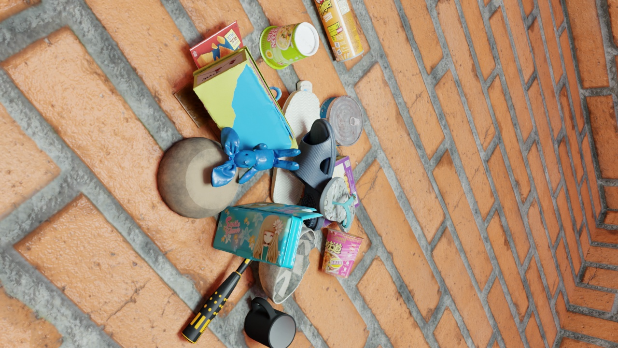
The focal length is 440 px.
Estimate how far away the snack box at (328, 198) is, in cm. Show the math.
Edge pixels: (346, 155), (346, 232)
Real span ≈ 19.5 cm
Apparent span = 232 − 155 = 77 px
Depth = focal length × real span ÷ apparent span = 440 × 19.5 ÷ 77 = 111.4 cm
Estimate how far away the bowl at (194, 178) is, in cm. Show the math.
Edge pixels: (157, 184), (238, 184)
Real span ≈ 15.9 cm
Apparent span = 238 − 157 = 81 px
Depth = focal length × real span ÷ apparent span = 440 × 15.9 ÷ 81 = 86.4 cm
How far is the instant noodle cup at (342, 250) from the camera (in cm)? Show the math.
Edge pixels: (346, 232), (334, 276)
Real span ≈ 11.4 cm
Apparent span = √((346 − 334)² + (276 − 232)²) = 46 px
Depth = focal length × real span ÷ apparent span = 440 × 11.4 ÷ 46 = 109.0 cm
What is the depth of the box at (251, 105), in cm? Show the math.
Edge pixels: (232, 52), (295, 148)
Real span ≈ 22.8 cm
Apparent span = √((295 − 232)² + (148 − 52)²) = 115 px
Depth = focal length × real span ÷ apparent span = 440 × 22.8 ÷ 115 = 87.2 cm
